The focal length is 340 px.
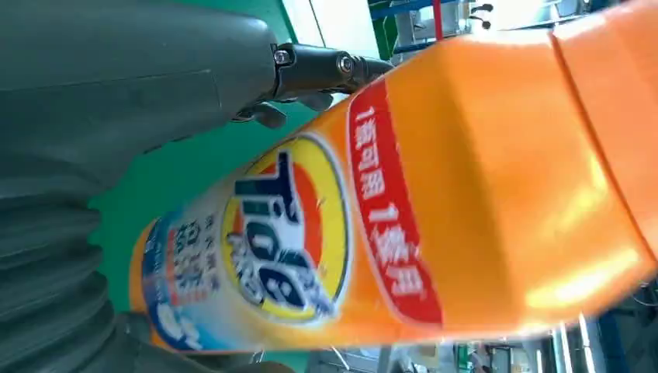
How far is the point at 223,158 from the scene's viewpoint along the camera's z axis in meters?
0.543

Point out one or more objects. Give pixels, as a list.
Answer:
- bottle [404,210]

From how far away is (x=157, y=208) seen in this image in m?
0.428

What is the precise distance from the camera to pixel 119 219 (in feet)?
1.255
